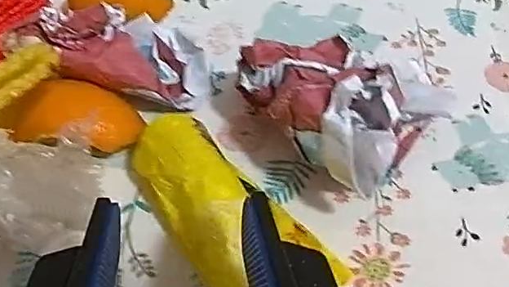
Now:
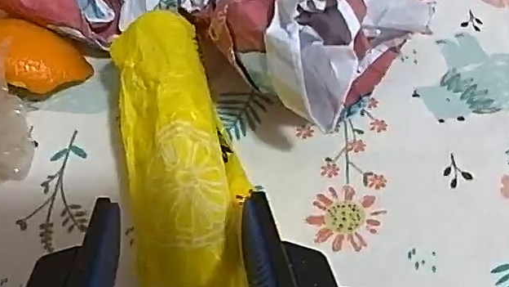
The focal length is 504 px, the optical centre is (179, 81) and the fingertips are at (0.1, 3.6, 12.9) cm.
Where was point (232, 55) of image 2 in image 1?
[290, 132]
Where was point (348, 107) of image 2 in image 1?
[382, 179]
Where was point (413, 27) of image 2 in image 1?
[436, 111]
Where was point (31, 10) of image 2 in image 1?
[110, 77]
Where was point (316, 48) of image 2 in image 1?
[363, 132]
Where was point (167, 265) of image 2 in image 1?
out of view
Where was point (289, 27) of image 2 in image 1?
[343, 113]
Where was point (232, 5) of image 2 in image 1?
[294, 91]
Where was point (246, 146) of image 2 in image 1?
[293, 208]
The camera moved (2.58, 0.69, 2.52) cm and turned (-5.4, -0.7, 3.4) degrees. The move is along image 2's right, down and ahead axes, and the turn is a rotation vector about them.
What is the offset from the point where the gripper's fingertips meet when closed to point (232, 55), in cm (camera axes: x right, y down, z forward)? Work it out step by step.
Match in image 1: (290, 132)
Lens distortion: small
With the camera's turn undone = (290, 132) rotated by (5.4, 0.7, -3.4) degrees = (297, 78)
Parallax in x = 297 − 232 = 65 px
Pixels from centre = 297 − 179 = 118 px
Depth = (focal length × move right − pixels from centre × move ahead) ÷ parallax = (504 × 2.58 − 118 × 2.52) ÷ 65 = (1300.32 − 297.36) ÷ 65 = 1002.96 ÷ 65 = 15.4 cm
Right of the camera = (x − centre x) × depth ÷ focal length = (232 − 179) × 15.4 ÷ 504 = 1.6 cm
Down from the camera = (y − centre y) × depth ÷ focal length = (55 − 81) × 15.4 ÷ 504 = -0.8 cm
From the fingertips = (right, down, depth) − fingertips = (1.6, -0.8, 15.4) − (0.1, 3.6, 12.9) = (1.5, -4.4, 2.5) cm
Would closing now pinch that exact spot? no
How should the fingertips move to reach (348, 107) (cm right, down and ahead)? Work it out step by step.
Match in image 1: (382, 179)
Lens distortion: too large to triangulate
Depth ≈ 15.9 cm
Right of the camera ≈ 5.6 cm
Down from the camera ≈ 0.9 cm
From the fingertips = (right, down, depth) − fingertips = (5.6, 0.9, 15.9) − (0.1, 3.6, 12.9) = (5.5, -2.7, 3.0) cm
Would closing now pinch that exact spot? no
